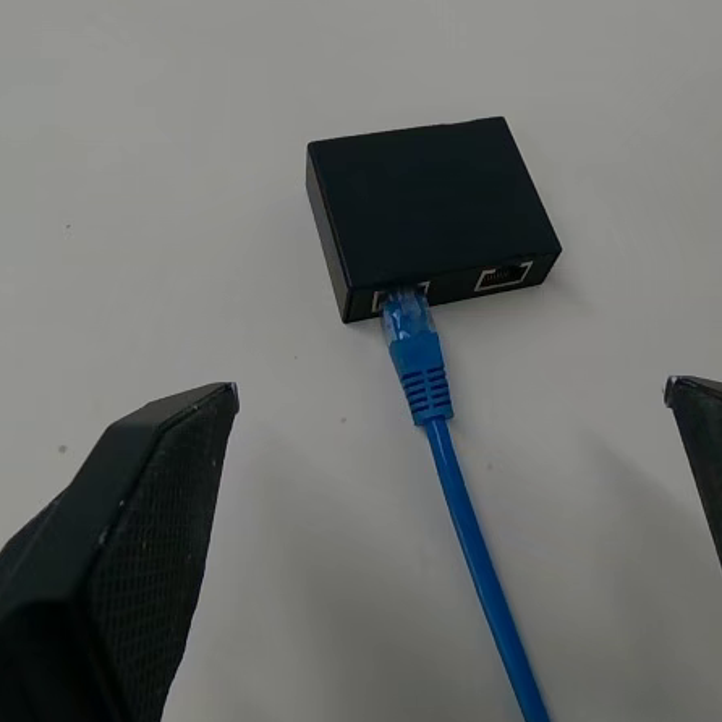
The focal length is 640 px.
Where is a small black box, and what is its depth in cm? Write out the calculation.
Position in the image: (436, 209)
Edge pixels: (416, 128), (450, 301)
Apparent size = sqrt((450 - 416)^2 + (301 - 128)^2) = 176 px
Physical size: about 4.5 cm
Depth = focal length * physical size / apparent size = 640 * 4.5 / 176 = 16.4 cm
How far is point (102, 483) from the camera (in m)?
0.066
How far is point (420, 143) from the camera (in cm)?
16.0
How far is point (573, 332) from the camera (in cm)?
16.7
